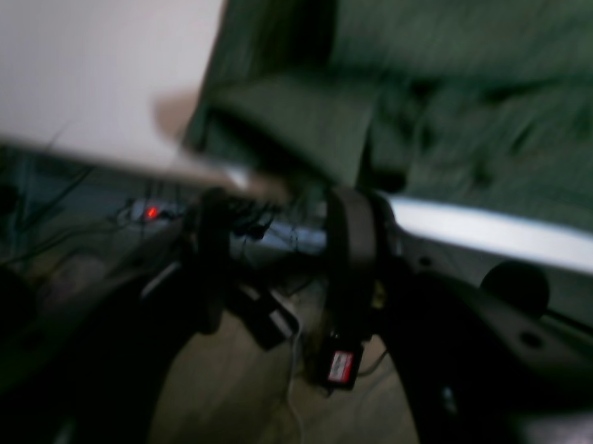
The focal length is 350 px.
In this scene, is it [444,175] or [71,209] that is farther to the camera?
[71,209]

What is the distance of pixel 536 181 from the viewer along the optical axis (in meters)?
0.16

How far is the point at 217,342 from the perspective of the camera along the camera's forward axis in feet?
3.02

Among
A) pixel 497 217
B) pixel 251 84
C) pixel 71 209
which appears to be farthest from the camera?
pixel 71 209

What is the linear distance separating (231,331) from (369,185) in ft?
2.82

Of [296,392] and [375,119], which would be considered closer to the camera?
[375,119]

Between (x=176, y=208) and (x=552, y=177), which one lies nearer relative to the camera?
(x=552, y=177)

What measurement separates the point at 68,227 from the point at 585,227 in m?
0.90

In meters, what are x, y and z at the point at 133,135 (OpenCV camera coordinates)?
(-0.064, -0.034, 0.133)

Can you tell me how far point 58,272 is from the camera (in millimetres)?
781

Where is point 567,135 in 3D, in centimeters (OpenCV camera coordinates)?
(11.8, -3.8, 15.3)

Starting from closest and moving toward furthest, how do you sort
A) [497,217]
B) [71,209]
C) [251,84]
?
[251,84] → [497,217] → [71,209]

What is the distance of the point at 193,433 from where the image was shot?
938 mm

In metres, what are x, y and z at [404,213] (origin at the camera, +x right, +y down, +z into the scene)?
(0.049, -0.004, 0.160)

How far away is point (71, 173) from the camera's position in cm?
75.6

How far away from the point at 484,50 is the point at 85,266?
89.0cm

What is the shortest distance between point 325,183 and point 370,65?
4.4cm

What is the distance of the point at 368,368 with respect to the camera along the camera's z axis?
3.256 feet

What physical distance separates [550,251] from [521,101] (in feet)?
0.27

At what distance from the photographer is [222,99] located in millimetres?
115

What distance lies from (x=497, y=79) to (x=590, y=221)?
0.09 m

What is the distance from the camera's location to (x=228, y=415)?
0.95 m

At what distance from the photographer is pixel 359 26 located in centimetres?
11.8
